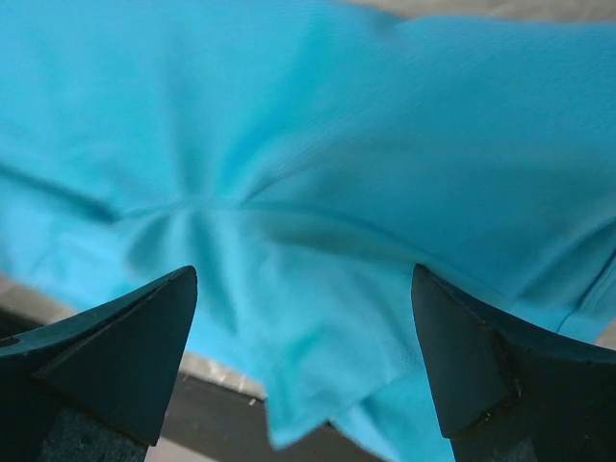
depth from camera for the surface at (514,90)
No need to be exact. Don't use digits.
five inches

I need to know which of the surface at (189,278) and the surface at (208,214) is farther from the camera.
the surface at (208,214)

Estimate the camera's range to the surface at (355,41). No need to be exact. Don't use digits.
five inches

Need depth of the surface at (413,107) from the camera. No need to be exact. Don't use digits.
five inches

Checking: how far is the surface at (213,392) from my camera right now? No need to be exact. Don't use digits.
twelve inches

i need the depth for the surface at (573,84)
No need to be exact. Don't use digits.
four inches

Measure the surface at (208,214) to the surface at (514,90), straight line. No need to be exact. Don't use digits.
six inches

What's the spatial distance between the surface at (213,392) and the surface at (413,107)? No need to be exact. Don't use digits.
eleven inches

